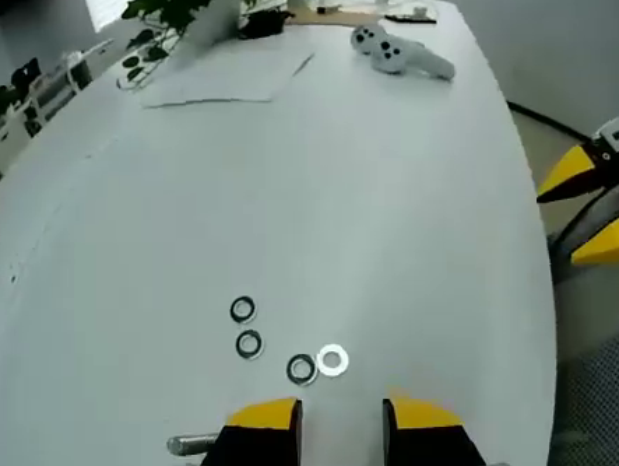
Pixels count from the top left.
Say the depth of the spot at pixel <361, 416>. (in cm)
14.5

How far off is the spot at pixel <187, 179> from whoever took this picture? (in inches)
11.2

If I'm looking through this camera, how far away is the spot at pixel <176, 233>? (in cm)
24.3

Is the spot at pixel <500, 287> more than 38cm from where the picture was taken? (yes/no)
No.

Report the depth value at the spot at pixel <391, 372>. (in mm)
159

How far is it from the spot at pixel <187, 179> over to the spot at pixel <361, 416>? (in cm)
26.4

